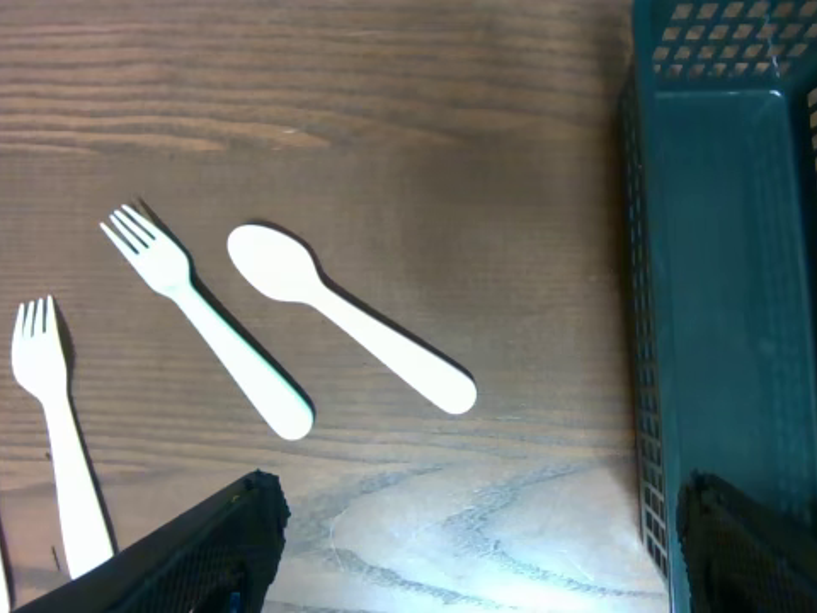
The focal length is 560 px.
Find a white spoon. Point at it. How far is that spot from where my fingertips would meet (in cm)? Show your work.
Where the fingertips would meet: pixel (469, 503), depth: about 9.5 cm
White spoon: pixel (273, 257), depth: about 30.9 cm
Forward = object depth - fingertip depth = 30.9 - 9.5 = 21.4 cm
Right of the fingertips: about -11.2 cm
Down from the fingertips: about -6.1 cm
Straight-line distance = sqrt(forward^2 + right^2 + down^2) = sqrt(21.4^2 + (-11.2)^2 + (-6.1)^2) = 24.9 cm
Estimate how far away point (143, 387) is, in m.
0.30
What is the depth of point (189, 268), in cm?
31.1
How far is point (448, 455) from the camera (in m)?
0.30
